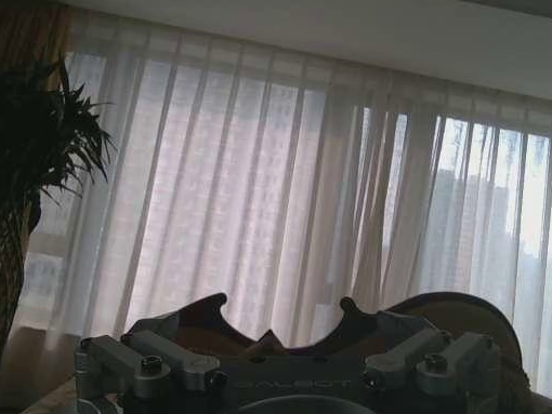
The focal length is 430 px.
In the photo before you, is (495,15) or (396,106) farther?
(396,106)

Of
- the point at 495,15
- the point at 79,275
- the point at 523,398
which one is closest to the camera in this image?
the point at 523,398

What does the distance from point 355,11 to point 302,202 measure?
1026 millimetres

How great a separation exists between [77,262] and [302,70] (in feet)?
5.612

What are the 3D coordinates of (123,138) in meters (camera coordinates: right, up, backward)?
(-0.876, 0.392, -2.429)

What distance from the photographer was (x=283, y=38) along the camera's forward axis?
2.312 m

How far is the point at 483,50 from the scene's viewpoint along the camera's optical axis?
2.088m

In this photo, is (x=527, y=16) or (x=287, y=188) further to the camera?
(x=287, y=188)

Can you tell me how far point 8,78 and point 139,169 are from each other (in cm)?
91.3

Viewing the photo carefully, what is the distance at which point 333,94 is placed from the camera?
2583mm

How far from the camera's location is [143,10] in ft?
7.377

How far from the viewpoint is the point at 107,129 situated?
2421 mm

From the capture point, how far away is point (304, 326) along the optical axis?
2.382 meters

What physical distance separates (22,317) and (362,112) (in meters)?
2.258

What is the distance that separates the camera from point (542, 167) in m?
2.657

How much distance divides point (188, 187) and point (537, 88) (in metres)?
1.997

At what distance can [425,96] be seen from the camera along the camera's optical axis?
8.725ft

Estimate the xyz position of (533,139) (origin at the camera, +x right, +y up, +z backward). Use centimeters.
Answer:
(157.4, 41.0, -268.1)

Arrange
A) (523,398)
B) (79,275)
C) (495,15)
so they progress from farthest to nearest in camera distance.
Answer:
(79,275) > (495,15) > (523,398)

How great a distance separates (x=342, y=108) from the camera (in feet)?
8.453

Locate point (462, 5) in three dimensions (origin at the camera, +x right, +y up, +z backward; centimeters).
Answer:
(75.2, 81.2, -177.0)

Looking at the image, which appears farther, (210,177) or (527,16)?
(210,177)

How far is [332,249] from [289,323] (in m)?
0.490
